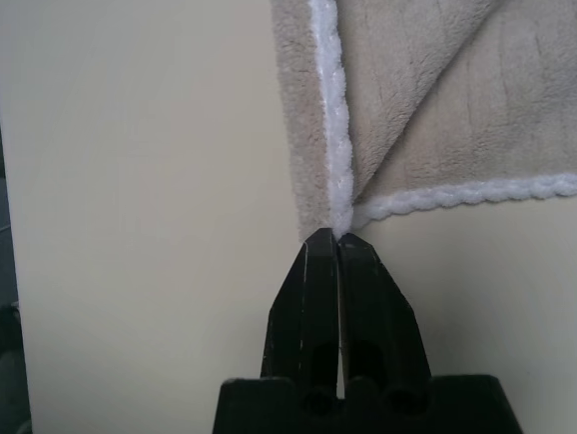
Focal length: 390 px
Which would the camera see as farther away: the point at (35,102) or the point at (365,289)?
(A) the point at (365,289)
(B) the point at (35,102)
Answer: (B) the point at (35,102)
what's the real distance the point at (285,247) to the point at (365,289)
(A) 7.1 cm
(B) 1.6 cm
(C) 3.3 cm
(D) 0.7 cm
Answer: (A) 7.1 cm
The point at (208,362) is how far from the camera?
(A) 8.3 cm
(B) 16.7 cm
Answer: (B) 16.7 cm
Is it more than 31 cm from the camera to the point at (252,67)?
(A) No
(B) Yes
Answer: (A) No
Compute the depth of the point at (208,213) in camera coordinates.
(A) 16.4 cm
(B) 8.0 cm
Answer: (A) 16.4 cm
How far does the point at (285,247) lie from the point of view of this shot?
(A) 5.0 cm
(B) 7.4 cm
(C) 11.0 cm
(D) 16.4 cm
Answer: (D) 16.4 cm
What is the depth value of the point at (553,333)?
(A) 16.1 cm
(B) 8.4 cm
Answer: (A) 16.1 cm
